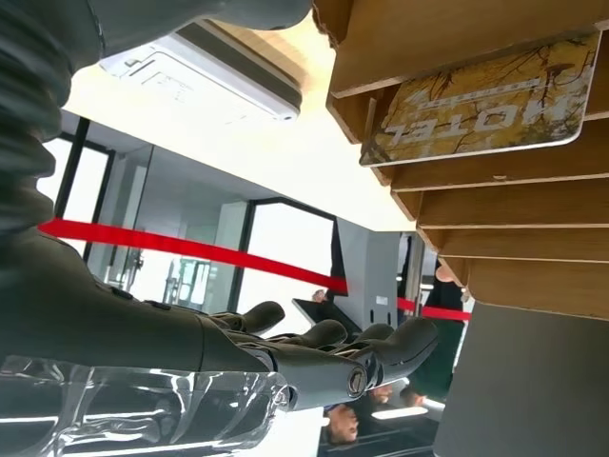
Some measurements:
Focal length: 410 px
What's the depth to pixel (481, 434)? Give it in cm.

Roughly 23.7 centimetres

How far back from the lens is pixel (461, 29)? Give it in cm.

Roughly 11.6 centimetres

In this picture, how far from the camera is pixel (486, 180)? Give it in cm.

Roughly 14.9 centimetres

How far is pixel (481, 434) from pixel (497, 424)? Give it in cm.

Roughly 1.1 centimetres

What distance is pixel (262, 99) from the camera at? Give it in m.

Roughly 0.285 metres

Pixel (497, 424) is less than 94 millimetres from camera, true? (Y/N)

N

